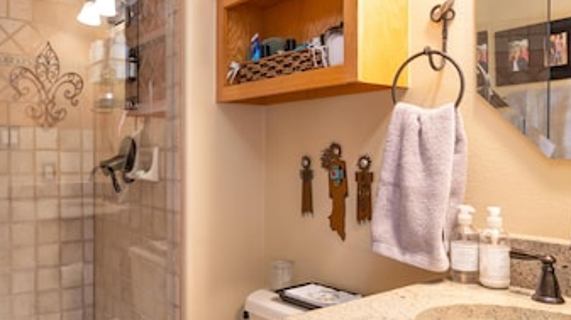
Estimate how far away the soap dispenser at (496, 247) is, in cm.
104.1
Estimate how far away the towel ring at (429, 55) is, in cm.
124.4
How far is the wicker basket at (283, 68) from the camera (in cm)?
145.6
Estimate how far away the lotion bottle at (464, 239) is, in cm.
108.6
